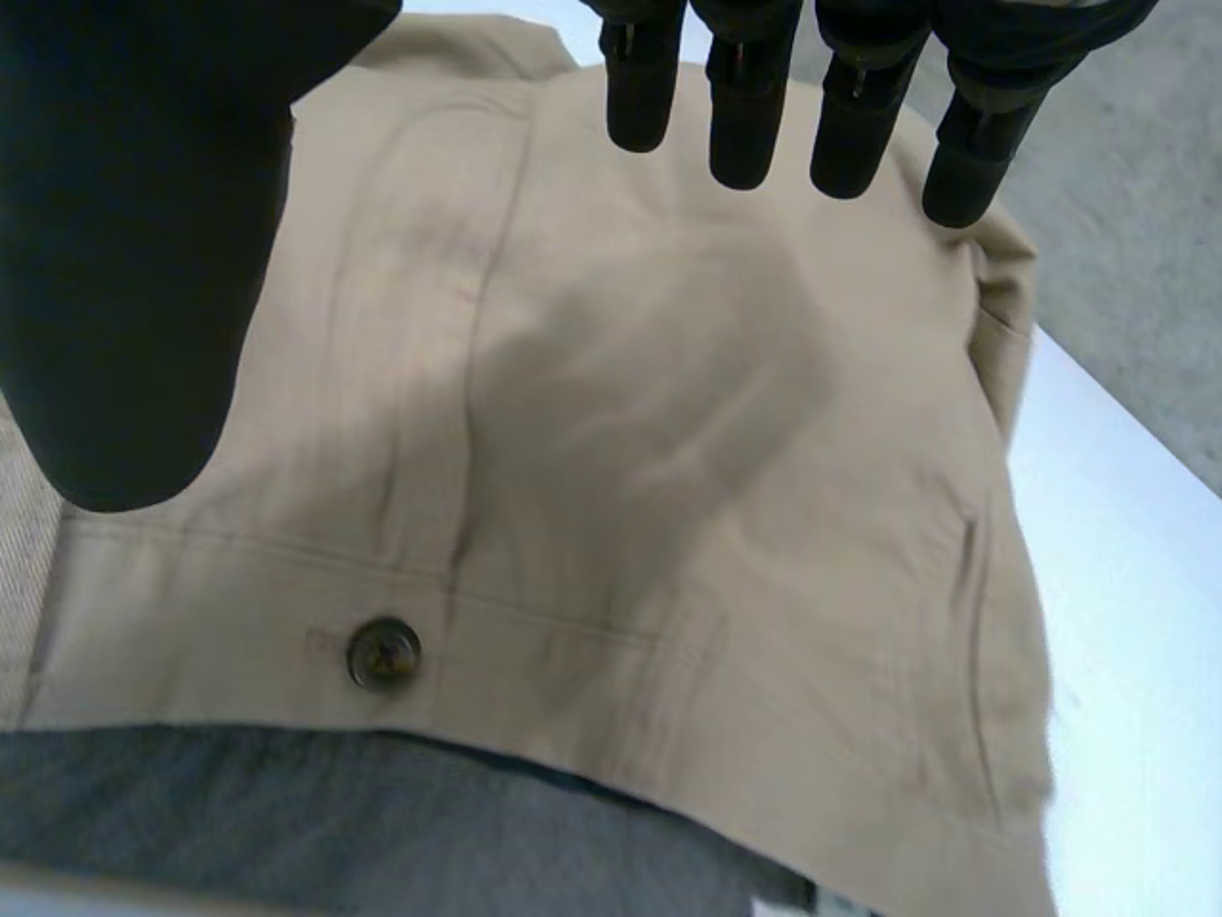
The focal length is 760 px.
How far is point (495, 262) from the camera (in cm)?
23.3
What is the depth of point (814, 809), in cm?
20.7
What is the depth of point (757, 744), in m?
0.207
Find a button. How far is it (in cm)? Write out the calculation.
Location: (382, 652)
Edge pixels: (346, 655), (421, 655)
Apparent size = 421 - 346 = 75 px
Real size ≈ 1.7 cm
Distance from the camera = focal length · real size / apparent size = 760 · 1.7 / 75 = 17.2 cm
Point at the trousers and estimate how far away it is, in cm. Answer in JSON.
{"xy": [728, 423], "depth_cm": 24.6}
